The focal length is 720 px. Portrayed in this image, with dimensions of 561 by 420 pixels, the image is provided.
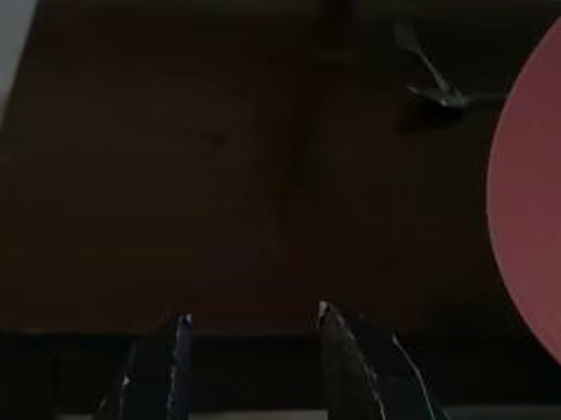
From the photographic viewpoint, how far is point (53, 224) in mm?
392

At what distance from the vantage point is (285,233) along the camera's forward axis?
41.3 cm

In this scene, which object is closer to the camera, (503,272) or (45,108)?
(503,272)

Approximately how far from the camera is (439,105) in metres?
0.612

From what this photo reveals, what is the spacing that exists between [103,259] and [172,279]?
39mm

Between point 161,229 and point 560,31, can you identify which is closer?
point 560,31

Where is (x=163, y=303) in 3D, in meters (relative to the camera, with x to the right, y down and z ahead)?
(-0.057, 0.046, 0.347)

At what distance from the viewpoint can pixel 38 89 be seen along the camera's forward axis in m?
0.536

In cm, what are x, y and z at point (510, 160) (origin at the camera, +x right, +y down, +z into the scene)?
(9.3, -2.0, 30.7)

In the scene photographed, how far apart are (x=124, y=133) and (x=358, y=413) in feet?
1.420

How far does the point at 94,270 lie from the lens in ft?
1.190

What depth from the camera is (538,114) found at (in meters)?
0.301

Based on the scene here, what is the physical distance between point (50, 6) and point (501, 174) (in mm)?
541

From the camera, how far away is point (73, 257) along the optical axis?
0.369 metres

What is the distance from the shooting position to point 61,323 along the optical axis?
32.7 centimetres

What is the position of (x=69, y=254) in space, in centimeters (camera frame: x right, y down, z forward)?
(-11.1, 2.3, 37.1)

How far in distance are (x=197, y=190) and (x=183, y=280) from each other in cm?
9.2

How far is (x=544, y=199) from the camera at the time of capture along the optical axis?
29.5 cm

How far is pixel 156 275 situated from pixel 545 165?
18.7 cm

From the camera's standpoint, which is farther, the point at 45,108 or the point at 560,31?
the point at 45,108

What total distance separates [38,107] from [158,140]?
0.097m
